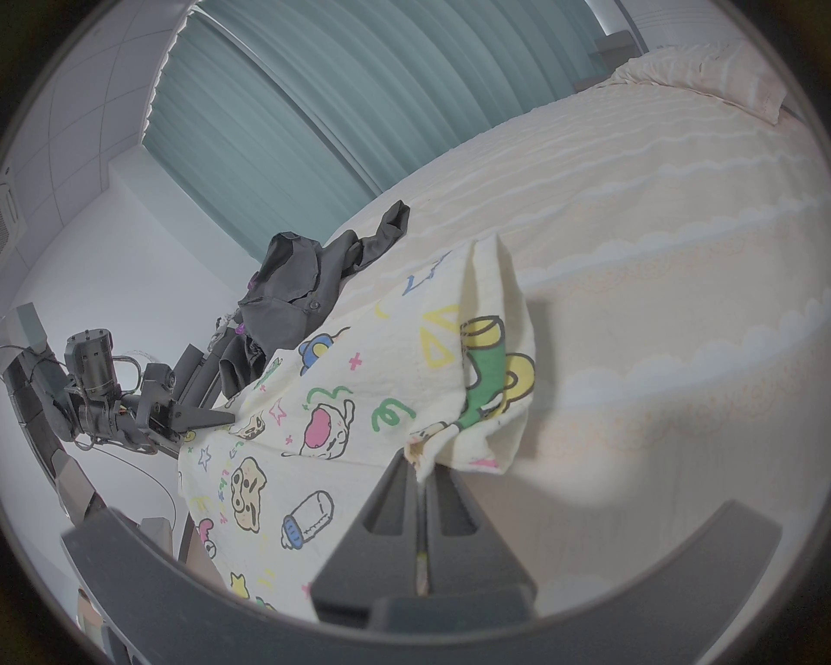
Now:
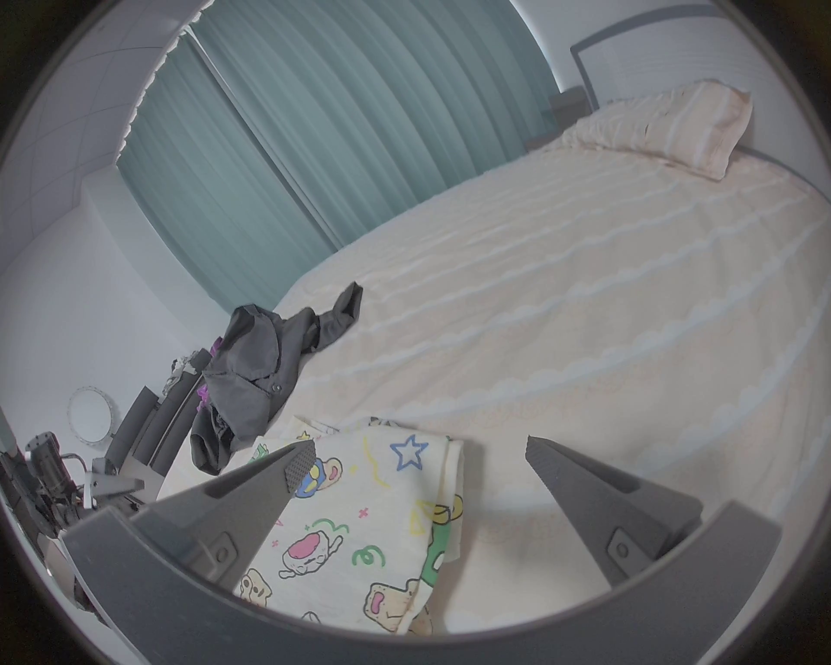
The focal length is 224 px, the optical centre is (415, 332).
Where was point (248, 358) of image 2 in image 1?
[285, 282]
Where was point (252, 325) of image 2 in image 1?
[291, 253]
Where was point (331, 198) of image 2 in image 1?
[368, 145]
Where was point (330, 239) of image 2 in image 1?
[369, 186]
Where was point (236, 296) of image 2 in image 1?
hidden
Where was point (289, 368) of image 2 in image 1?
[329, 285]
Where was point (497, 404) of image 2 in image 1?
[606, 265]
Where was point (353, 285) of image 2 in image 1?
[400, 203]
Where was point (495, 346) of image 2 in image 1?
[586, 216]
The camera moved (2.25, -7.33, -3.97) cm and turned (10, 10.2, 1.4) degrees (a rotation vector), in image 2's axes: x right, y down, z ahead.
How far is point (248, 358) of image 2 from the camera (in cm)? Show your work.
Same point in image 1: (285, 282)
Lens distortion: too large to triangulate
Depth ≈ 37.1 cm
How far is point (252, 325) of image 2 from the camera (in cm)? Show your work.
Same point in image 1: (291, 253)
Lens distortion: too large to triangulate
Depth ≈ 44.4 cm
